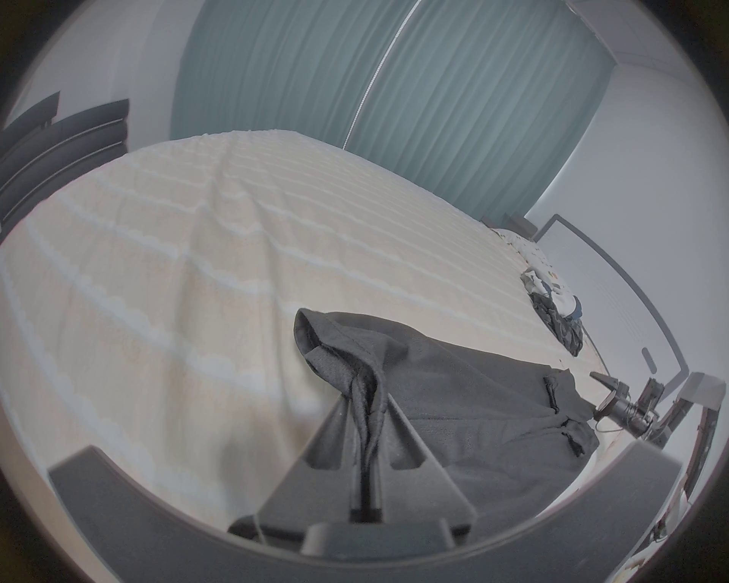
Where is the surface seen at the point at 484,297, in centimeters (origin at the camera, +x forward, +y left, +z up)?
(36.8, -24.9, -1.3)

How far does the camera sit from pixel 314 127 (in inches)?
44.97

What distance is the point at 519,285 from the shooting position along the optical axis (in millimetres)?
609

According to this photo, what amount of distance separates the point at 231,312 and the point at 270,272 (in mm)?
57

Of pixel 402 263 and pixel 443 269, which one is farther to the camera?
pixel 443 269

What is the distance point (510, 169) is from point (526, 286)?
1307 millimetres

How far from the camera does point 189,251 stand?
14.6 cm

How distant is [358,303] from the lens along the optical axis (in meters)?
0.21

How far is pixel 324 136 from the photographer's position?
3.910 ft

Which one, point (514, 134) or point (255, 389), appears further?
point (514, 134)

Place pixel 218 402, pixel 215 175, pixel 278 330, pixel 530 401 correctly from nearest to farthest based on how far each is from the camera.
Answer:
pixel 218 402
pixel 278 330
pixel 530 401
pixel 215 175

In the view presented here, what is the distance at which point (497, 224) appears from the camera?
159.9 centimetres

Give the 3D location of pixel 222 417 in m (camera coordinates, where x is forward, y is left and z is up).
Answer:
(0.088, 0.083, -0.074)

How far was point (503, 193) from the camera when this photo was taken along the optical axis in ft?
4.59

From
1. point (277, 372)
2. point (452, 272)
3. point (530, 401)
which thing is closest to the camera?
point (277, 372)

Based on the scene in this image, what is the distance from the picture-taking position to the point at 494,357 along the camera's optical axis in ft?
0.75

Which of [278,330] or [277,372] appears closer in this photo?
[277,372]

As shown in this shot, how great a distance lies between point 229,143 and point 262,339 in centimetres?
60.1

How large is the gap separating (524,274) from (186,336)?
1.00 metres

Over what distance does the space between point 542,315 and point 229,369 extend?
74.9cm

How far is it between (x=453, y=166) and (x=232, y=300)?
1717mm

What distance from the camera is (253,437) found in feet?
0.29

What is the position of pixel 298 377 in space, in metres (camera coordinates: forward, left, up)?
(0.128, 0.046, -0.060)
